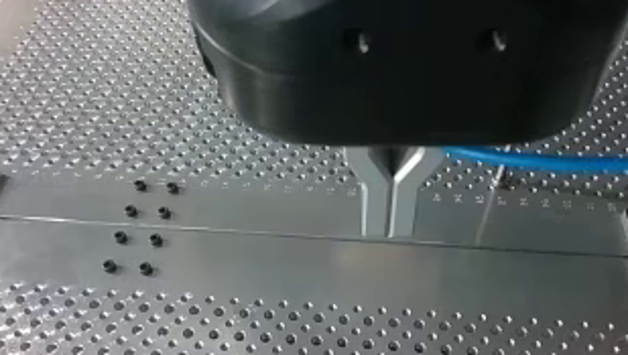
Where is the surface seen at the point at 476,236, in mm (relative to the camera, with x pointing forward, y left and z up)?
(540, -144, -52)

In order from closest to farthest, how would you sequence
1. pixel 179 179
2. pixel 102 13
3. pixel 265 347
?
pixel 265 347 < pixel 179 179 < pixel 102 13

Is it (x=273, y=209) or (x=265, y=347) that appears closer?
(x=265, y=347)

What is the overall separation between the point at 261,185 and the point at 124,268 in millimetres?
142

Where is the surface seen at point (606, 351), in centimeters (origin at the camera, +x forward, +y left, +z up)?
(46.4, -22.5, -13.5)

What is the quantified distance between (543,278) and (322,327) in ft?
0.627

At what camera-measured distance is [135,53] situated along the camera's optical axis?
721mm

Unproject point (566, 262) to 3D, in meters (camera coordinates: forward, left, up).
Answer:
(0.519, -0.216, -0.073)

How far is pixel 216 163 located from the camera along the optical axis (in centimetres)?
60.5

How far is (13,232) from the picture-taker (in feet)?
1.815

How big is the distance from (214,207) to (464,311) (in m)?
0.239

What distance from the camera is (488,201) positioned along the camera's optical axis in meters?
0.566

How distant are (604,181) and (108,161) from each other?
1.563 ft

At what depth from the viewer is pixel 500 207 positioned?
1.839 ft

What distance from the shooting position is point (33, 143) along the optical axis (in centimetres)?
62.7

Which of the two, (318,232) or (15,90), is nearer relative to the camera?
(318,232)

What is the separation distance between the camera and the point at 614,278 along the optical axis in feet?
1.666

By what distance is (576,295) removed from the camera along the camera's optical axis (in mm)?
498

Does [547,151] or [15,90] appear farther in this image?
[15,90]

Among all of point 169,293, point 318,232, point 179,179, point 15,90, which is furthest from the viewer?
point 15,90

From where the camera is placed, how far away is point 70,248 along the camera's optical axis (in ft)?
1.771

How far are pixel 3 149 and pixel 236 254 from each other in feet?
0.887

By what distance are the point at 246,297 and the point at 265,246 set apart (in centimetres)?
5.2
